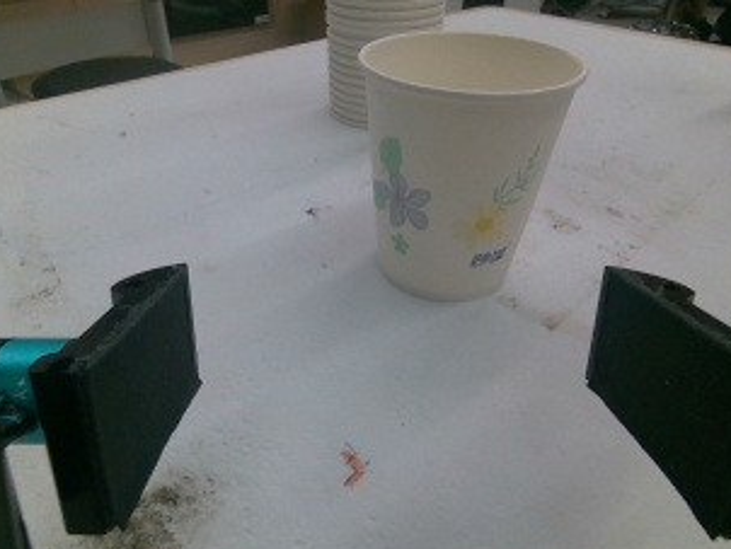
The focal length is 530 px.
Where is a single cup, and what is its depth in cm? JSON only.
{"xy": [468, 165], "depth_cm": 15.9}
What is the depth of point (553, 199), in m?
0.263
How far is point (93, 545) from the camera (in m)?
0.126
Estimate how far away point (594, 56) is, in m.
0.473
